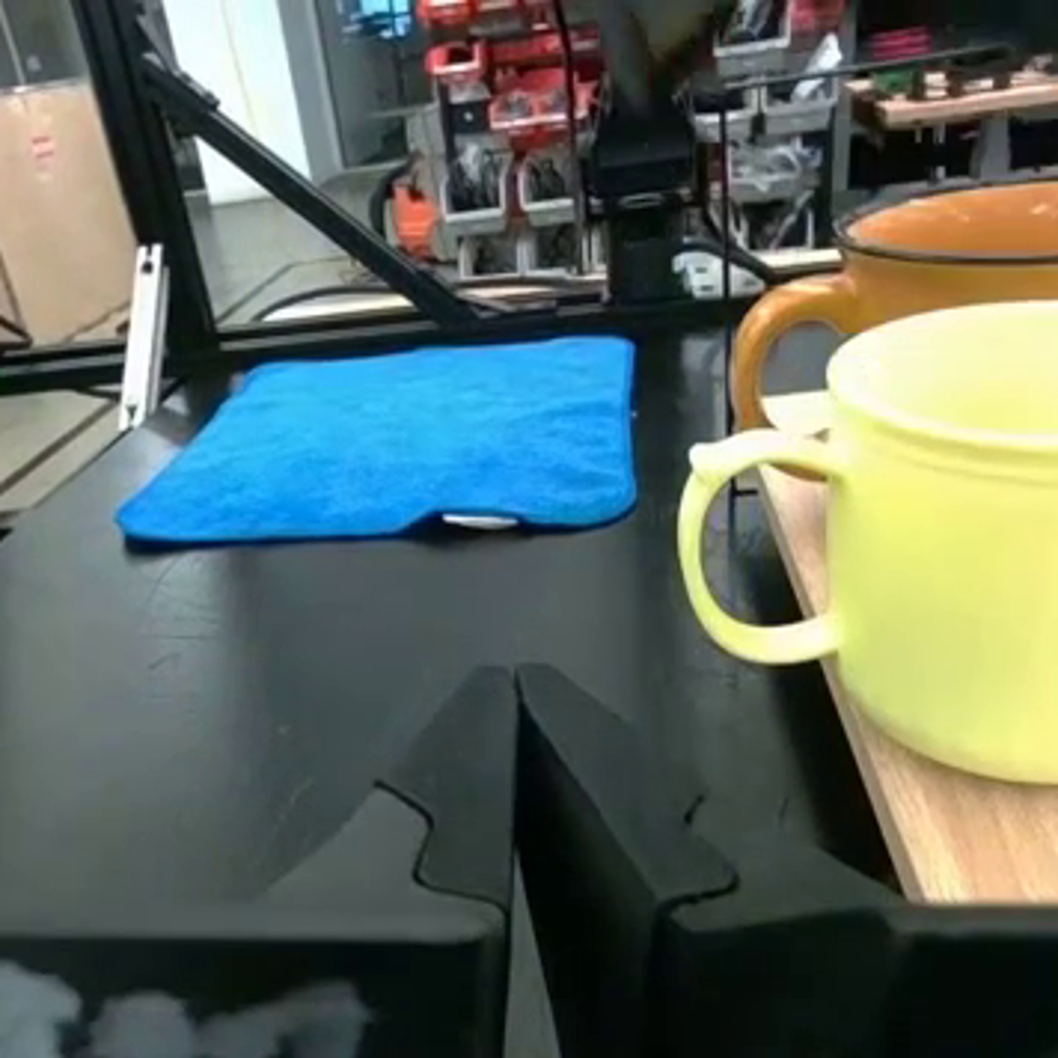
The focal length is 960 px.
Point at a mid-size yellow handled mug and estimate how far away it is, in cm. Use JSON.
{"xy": [1053, 462], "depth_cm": 17.9}
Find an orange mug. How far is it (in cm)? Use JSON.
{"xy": [967, 263], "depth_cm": 26.0}
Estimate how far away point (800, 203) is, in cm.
217.0
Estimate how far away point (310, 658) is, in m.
0.39
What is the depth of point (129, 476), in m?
0.59
